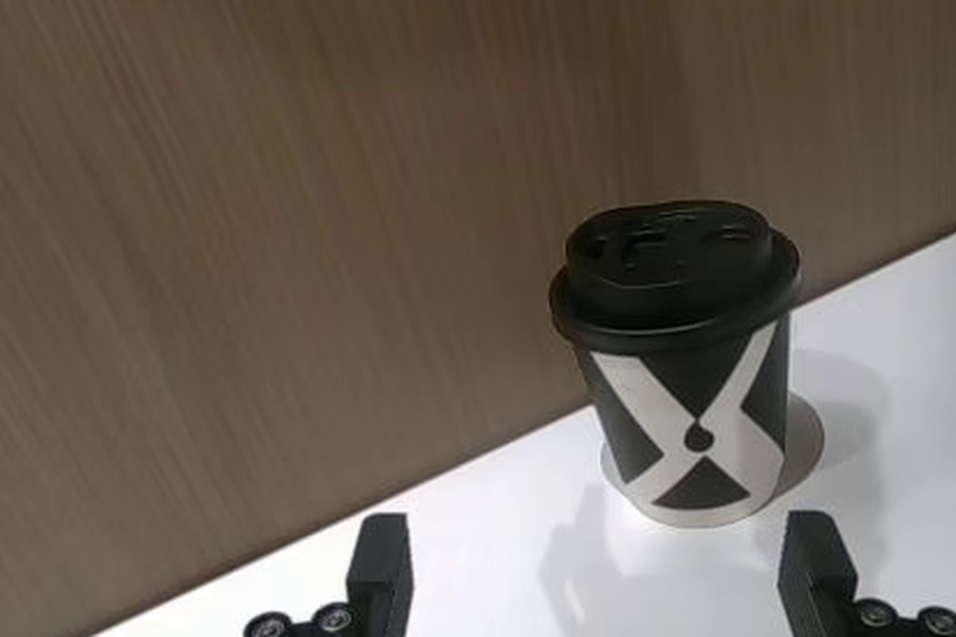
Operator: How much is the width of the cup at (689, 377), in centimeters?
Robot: Approximately 7.1 centimeters.
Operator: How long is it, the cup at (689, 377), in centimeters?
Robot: Roughly 12.1 centimeters.
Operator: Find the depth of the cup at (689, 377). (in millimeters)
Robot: Looks like 301 millimeters.
